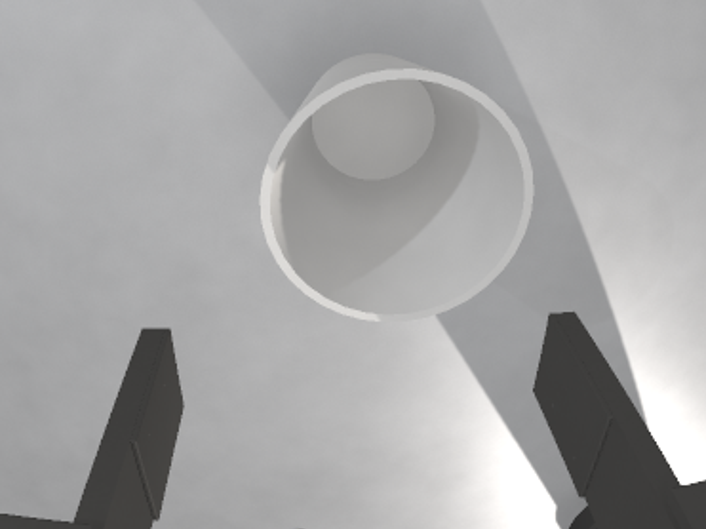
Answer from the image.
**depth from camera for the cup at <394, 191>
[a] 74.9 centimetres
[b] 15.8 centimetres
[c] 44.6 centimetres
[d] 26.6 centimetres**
[d] 26.6 centimetres

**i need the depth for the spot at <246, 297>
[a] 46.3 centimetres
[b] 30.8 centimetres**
[b] 30.8 centimetres

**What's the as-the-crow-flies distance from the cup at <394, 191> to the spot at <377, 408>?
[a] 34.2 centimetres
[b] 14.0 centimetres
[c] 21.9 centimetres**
[b] 14.0 centimetres

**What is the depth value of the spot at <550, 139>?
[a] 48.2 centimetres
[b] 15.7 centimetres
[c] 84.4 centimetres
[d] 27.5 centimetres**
[d] 27.5 centimetres

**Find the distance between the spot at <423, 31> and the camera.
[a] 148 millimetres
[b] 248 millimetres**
[b] 248 millimetres

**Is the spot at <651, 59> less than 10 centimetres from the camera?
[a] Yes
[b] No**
[b] No

